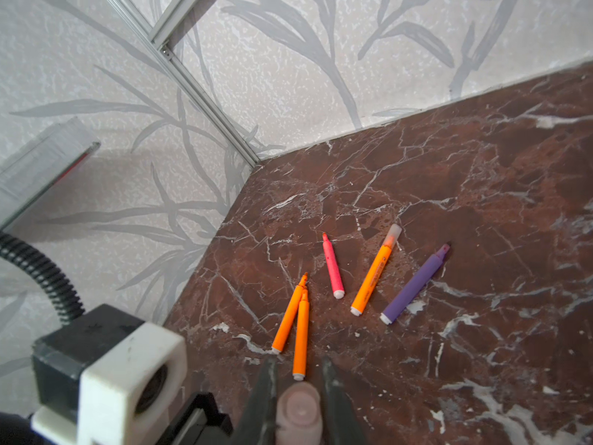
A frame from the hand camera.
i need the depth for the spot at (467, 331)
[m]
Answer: 0.256m
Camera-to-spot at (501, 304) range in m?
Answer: 0.253m
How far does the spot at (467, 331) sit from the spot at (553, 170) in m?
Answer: 0.211m
